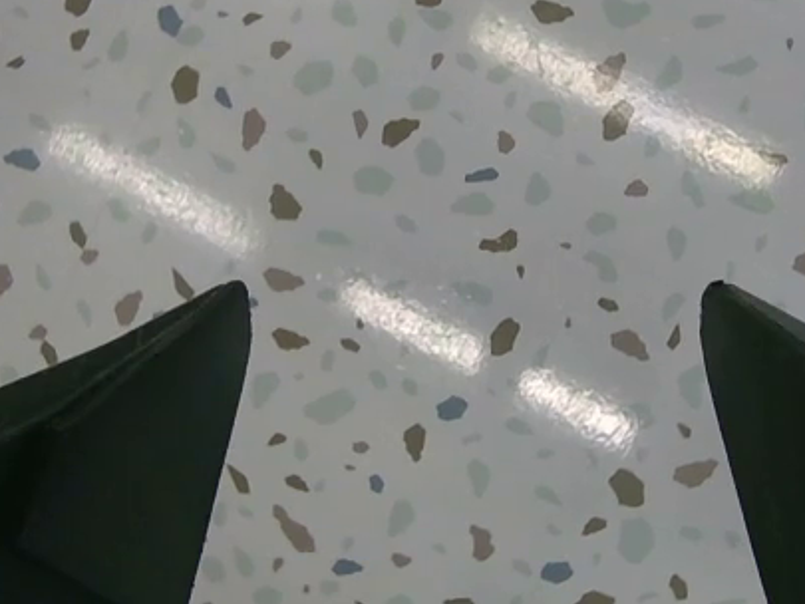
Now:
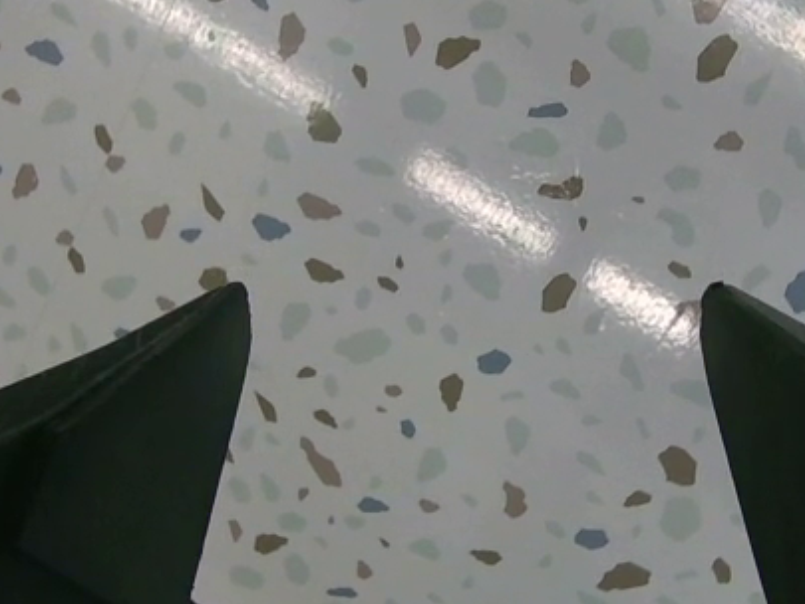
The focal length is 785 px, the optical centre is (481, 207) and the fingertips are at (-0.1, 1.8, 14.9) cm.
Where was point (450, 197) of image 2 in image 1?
[401, 259]
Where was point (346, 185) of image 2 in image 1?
[308, 257]
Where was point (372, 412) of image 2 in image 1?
[342, 471]
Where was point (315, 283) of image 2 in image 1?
[282, 351]
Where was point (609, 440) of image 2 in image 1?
[563, 470]
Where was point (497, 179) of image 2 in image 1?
[442, 239]
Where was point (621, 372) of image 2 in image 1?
[567, 404]
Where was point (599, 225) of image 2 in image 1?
[534, 271]
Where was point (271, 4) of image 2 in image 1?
[234, 103]
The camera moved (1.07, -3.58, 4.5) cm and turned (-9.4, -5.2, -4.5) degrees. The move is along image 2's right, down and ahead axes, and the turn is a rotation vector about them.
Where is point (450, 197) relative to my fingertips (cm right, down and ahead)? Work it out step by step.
Match in image 1: (401, 259)
Lens distortion: small
Without the rotation = (401, 259) rotated by (9.4, 5.2, 4.5) degrees = (474, 126)
Disparity in y = 126 - 197 = -71 px
Pixels from centre = 126 - 207 = -81 px
Depth = (focal length * move down - pixels from centre * move ahead) / disparity = (785 * (-3.58) - (-81) * 4.5) / (-71) = (-2810.3 - (-364.5)) / (-71) = -2445.8 / (-71) = 34.4 cm
Right of the camera = (x - centre x) * depth / focal length = (450 - 481) * 34.4 / 785 = -1.4 cm
Down from the camera = (y - centre y) * depth / focal length = (197 - 207) * 34.4 / 785 = -0.4 cm
Offset = (right, down, depth) - fingertips = (-1.4, -0.4, 34.4) - (-0.1, 1.8, 14.9) = (-1.3, -2.2, 19.5) cm
Would closing now pinch that exact spot? no
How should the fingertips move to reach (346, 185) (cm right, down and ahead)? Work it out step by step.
Match in image 1: (308, 257)
Lens distortion: small
Without the rotation = (308, 257) rotated by (9.4, 5.2, 4.5) degrees = (383, 117)
Disparity in y = 117 - 185 = -68 px
Pixels from centre = 117 - 207 = -90 px
Depth = (focal length * move down - pixels from centre * move ahead) / disparity = (785 * (-3.58) - (-90) * 4.5) / (-68) = (-2810.3 - (-405)) / (-68) = -2405.3 / (-68) = 35.4 cm
Right of the camera = (x - centre x) * depth / focal length = (346 - 481) * 35.4 / 785 = -6.1 cm
Down from the camera = (y - centre y) * depth / focal length = (185 - 207) * 35.4 / 785 = -1.0 cm
Offset = (right, down, depth) - fingertips = (-6.1, -1.0, 35.4) - (-0.1, 1.8, 14.9) = (-6.0, -2.8, 20.5) cm
Would closing now pinch that exact spot? no
